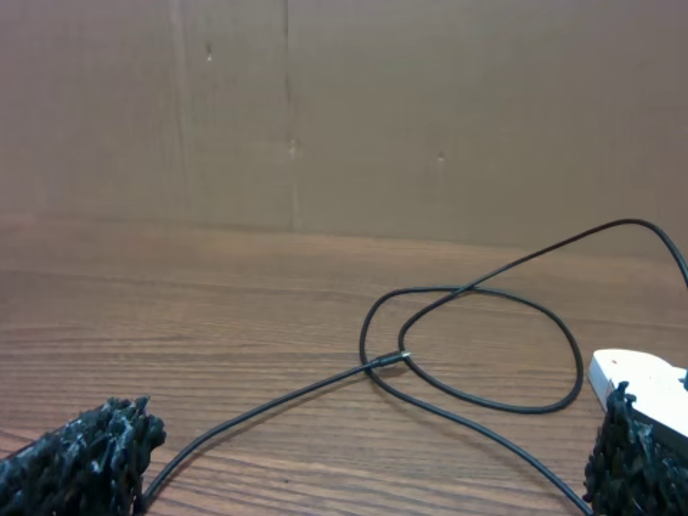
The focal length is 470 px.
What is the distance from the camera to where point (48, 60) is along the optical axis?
0.617 m

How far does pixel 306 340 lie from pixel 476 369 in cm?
15.3

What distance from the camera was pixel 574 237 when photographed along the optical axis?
1.914ft

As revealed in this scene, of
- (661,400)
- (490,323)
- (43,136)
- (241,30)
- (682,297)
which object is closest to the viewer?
(661,400)

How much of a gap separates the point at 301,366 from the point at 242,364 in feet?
0.161

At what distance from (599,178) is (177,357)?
0.521 m

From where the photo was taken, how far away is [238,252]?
1.938 ft

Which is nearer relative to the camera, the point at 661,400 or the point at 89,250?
the point at 661,400

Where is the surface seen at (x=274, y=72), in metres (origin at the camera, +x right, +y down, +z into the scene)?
(-0.085, -0.228, 0.576)

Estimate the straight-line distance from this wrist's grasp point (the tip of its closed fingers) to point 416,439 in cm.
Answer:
24.9

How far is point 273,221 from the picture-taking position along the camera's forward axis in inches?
25.86

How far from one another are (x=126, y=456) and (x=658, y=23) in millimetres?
625

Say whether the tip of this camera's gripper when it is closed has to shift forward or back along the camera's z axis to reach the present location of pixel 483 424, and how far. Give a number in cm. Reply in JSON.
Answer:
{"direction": "forward", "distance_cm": 23.8}

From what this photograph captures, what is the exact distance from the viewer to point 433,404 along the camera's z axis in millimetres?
351

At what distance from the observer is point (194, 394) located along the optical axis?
0.365 meters

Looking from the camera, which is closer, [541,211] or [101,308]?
[101,308]

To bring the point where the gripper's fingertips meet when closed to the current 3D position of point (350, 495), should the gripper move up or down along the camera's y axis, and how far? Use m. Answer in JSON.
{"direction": "down", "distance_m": 0.110}

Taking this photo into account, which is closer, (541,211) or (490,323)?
(490,323)

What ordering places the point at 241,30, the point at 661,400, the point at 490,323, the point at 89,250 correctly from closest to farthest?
1. the point at 661,400
2. the point at 490,323
3. the point at 241,30
4. the point at 89,250

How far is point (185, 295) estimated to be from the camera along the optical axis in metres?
0.497

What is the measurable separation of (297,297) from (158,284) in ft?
0.508

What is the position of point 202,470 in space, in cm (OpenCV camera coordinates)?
(-8.9, 13.5, 30.1)

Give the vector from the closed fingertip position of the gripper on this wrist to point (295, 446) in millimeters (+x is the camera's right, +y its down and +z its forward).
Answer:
(-38, 94, 224)

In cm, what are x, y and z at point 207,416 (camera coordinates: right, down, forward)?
(-9.9, 11.5, 34.4)

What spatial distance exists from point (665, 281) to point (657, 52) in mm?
263

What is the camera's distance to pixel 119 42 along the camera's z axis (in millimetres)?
592

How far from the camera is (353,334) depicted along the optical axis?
433 mm
